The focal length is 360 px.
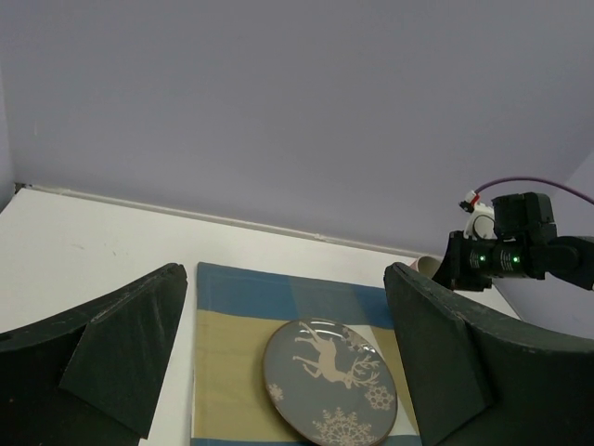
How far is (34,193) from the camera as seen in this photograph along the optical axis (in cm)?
64.6

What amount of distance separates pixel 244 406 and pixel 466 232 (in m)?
0.442

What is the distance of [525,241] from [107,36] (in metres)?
0.692

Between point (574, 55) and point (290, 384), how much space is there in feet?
2.638

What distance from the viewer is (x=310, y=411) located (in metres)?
0.492

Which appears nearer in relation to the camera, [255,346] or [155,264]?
[255,346]

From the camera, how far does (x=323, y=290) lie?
0.708m

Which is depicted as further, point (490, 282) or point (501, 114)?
point (501, 114)

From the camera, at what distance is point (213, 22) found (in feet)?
1.875

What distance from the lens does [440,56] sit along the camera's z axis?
66.1 cm

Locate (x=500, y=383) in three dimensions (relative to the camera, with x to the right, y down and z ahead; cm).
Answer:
(3.7, 2.8, 6.6)

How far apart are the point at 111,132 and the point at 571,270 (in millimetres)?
740

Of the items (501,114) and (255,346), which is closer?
(255,346)

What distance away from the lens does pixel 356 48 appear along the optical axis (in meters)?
0.629

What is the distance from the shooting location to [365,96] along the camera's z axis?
26.97 inches

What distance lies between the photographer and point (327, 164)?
2.509 feet

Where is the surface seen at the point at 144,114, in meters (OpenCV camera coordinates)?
(-0.277, -0.202, 0.642)

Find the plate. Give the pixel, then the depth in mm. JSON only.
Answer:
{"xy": [329, 382], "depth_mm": 542}
